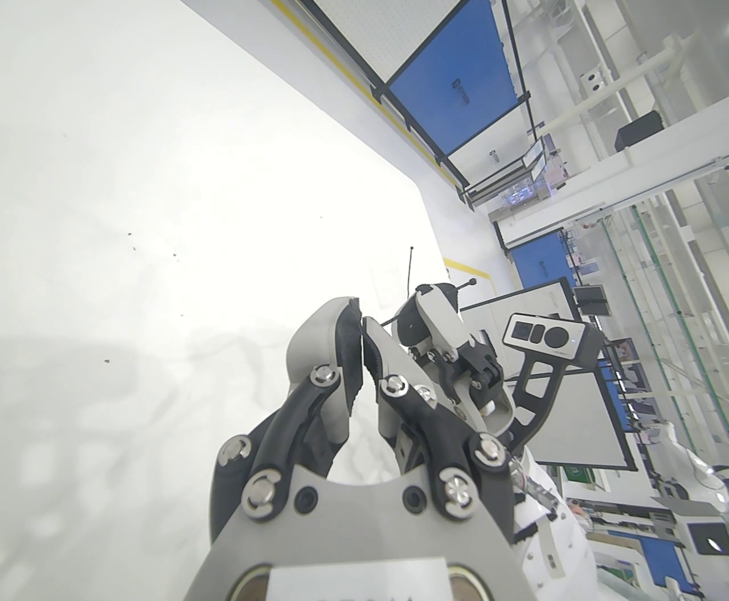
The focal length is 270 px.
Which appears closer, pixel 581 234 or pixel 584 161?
pixel 584 161

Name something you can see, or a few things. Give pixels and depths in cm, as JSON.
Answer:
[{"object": "white table", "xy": [171, 170], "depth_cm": 22.3}]

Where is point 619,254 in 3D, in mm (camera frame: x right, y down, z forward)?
(3699, -907, 3621)

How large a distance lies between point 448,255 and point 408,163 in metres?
0.869

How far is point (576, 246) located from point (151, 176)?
16.519 feet

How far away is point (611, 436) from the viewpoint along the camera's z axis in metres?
0.855

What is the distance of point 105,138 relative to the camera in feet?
0.630

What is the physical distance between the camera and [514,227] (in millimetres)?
3452

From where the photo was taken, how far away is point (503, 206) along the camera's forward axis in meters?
3.430

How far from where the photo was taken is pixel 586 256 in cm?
380.0

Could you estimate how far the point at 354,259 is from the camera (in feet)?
1.270

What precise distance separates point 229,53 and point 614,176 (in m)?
4.113

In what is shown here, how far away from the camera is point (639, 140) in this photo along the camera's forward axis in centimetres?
270.1

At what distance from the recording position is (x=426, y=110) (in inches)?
88.16

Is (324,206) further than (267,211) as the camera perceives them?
Yes

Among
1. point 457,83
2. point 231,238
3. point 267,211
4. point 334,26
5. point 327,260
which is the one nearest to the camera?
point 231,238

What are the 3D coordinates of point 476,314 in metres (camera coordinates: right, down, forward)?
(0.511, -0.012, 1.128)

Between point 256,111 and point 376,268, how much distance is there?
0.260 meters
